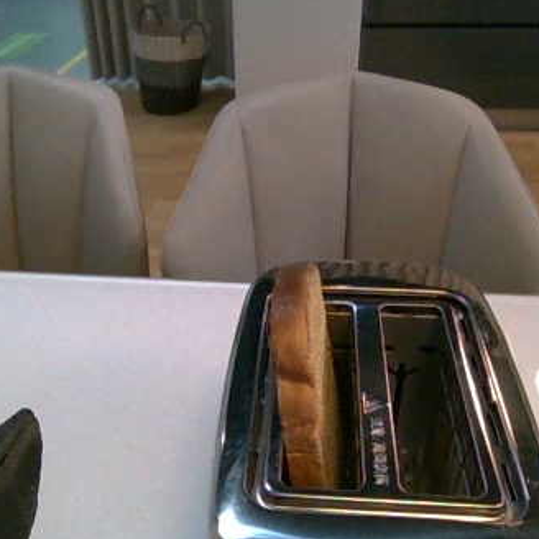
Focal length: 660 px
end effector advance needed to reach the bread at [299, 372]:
6.6 inches
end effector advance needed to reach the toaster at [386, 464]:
5.6 inches
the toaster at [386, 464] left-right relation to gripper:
right
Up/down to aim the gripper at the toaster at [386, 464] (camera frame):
down
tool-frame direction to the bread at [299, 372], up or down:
down
